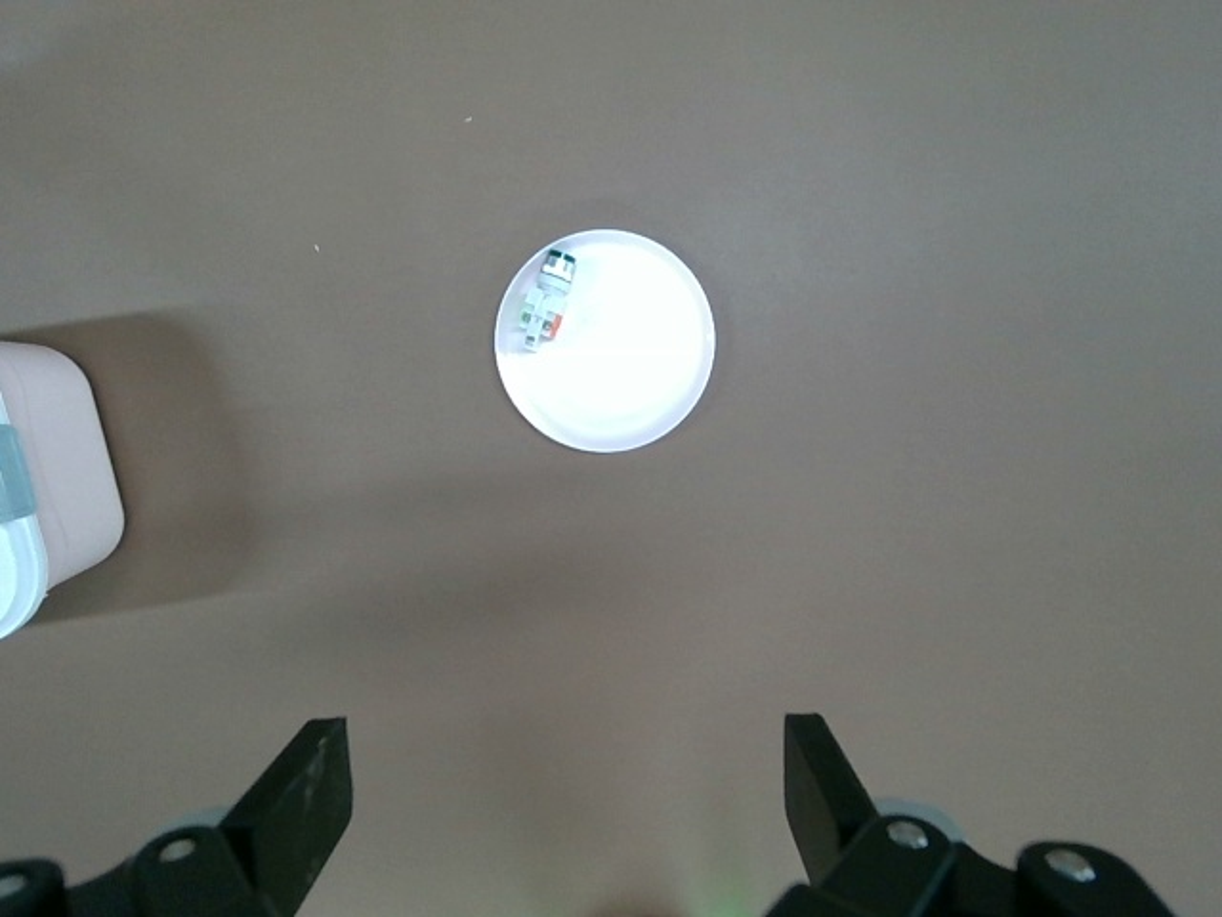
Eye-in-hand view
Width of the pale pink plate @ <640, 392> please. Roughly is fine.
18 cm

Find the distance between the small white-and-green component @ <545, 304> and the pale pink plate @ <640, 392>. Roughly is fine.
11 cm

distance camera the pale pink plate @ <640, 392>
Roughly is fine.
63 cm

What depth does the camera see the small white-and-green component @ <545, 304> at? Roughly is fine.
60 cm

